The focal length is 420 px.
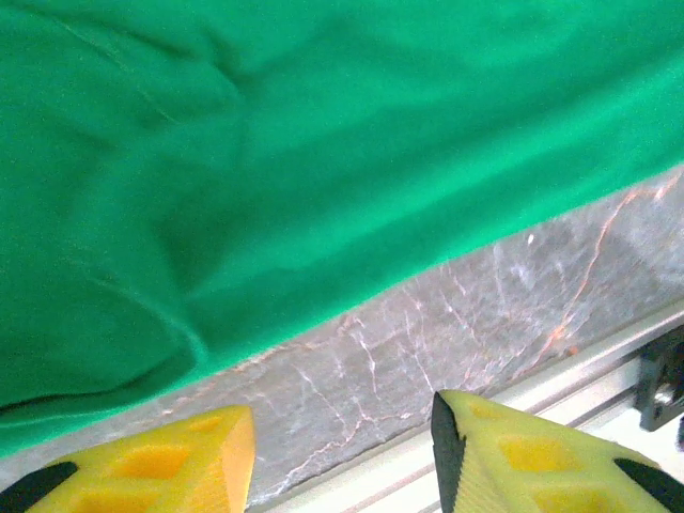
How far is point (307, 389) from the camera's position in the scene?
16.5 centimetres

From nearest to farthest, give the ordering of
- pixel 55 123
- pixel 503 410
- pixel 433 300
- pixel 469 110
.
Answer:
1. pixel 503 410
2. pixel 55 123
3. pixel 469 110
4. pixel 433 300

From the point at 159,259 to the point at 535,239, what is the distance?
0.535 feet

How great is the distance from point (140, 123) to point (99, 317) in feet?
0.18

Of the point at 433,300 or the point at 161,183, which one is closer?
the point at 161,183

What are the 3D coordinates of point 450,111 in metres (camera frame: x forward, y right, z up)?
(0.151, 0.041, 0.053)

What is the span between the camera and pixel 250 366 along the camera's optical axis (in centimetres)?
15.1

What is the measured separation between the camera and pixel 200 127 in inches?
4.63

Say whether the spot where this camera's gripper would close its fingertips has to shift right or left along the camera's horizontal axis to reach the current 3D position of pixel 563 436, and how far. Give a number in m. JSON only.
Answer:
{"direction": "right", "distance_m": 0.036}

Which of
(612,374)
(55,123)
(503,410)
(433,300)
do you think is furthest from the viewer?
(612,374)

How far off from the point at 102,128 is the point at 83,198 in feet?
0.06

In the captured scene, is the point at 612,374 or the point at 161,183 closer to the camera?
the point at 161,183

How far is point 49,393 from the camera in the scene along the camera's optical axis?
0.12 meters

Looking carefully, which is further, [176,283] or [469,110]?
[469,110]

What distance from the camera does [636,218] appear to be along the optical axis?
0.23m

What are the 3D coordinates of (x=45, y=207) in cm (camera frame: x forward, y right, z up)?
(10.8, -7.5, 1.3)

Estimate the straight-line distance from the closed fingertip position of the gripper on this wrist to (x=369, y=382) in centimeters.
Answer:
8.7

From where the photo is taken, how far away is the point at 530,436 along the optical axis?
0.230 ft

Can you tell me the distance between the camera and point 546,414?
9.59 inches

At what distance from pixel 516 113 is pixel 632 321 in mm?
171

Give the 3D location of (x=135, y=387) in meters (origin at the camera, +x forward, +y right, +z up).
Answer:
(0.127, -0.061, -0.039)

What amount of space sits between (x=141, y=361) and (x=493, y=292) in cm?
14.8

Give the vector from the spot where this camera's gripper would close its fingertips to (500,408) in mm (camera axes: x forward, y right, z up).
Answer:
(-13, 30, 5)

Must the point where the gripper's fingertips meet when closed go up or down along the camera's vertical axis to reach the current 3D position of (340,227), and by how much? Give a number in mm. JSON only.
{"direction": "up", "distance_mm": 45}

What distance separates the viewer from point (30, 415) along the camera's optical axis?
0.375ft

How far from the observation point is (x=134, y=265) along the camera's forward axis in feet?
0.39
